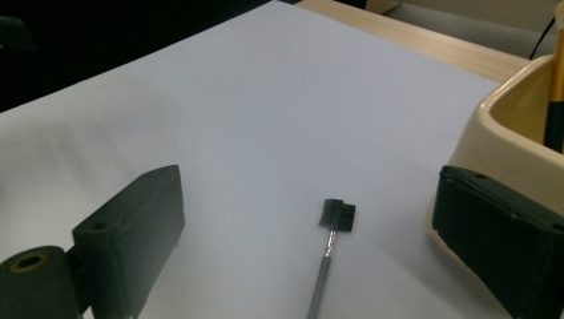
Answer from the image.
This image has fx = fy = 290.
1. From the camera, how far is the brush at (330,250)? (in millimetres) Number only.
208
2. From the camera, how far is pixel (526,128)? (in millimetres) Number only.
175
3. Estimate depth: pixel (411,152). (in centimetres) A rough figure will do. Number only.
26
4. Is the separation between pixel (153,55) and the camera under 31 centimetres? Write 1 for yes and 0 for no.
0
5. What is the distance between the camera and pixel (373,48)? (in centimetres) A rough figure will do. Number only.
39
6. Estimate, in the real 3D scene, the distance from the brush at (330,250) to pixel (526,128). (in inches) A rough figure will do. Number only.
6
